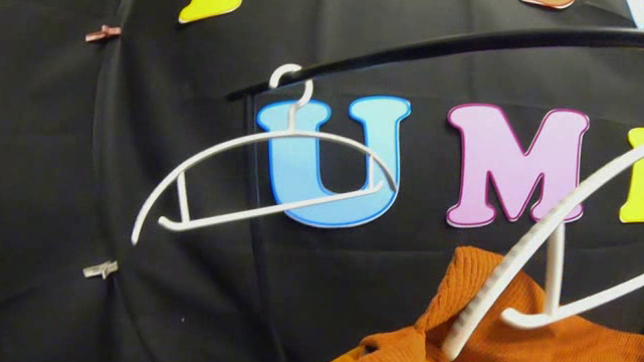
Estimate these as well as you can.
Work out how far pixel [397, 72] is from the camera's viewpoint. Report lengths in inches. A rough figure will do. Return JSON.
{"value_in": 25}

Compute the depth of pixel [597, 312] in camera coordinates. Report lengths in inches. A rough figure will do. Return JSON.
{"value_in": 23}

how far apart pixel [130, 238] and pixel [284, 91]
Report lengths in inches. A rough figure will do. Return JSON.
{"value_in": 23}

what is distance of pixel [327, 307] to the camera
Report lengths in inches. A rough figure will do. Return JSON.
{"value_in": 27}

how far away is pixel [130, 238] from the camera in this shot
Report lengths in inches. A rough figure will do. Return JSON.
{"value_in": 29}

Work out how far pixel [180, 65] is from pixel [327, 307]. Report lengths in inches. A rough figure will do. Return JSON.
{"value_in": 30}

